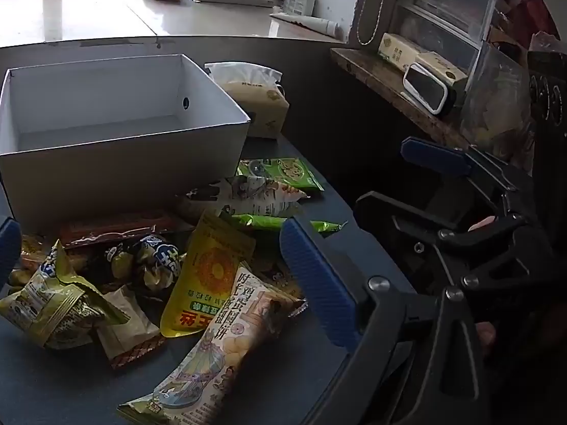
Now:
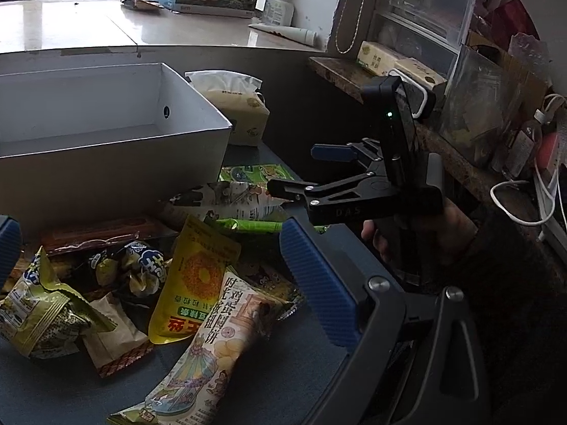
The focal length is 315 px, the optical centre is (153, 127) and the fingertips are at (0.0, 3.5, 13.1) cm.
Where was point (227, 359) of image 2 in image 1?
[235, 355]
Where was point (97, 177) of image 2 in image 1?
[115, 170]
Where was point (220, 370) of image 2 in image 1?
[227, 366]
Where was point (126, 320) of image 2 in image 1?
[140, 312]
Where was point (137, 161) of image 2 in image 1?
[154, 155]
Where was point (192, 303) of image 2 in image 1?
[204, 298]
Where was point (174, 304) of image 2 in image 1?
[186, 299]
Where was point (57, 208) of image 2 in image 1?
[75, 201]
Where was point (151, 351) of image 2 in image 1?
[163, 344]
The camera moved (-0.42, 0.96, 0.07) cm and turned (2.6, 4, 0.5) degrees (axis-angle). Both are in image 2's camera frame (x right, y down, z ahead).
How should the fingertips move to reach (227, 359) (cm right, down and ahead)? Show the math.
In image 1: (235, 355)
Lens distortion: too large to triangulate
Depth ≈ 18.7 cm
Right of the camera ≈ 5.6 cm
Down from the camera ≈ 17.7 cm
From the fingertips = (right, down, depth) − fingertips = (5.6, 17.7, 18.7) − (0.0, 3.5, 13.1) = (5.6, 14.2, 5.6) cm
Would closing now pinch that exact spot? no
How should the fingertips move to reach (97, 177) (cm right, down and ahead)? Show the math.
In image 1: (115, 170)
Lens distortion: too large to triangulate
Depth ≈ 33.2 cm
Right of the camera ≈ -6.1 cm
Down from the camera ≈ 5.4 cm
From the fingertips = (right, down, depth) − fingertips = (-6.1, 5.4, 33.2) − (0.0, 3.5, 13.1) = (-6.1, 1.9, 20.1) cm
Would closing now pinch that exact spot? no
